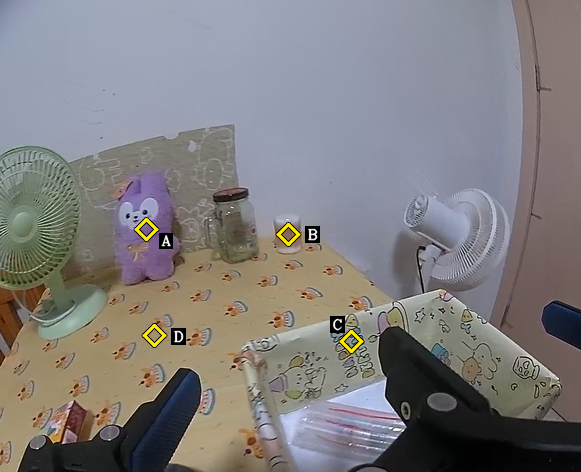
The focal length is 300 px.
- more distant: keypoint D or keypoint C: keypoint D
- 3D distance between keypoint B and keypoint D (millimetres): 332
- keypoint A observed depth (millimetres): 531
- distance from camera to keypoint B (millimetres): 606
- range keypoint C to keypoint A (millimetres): 463
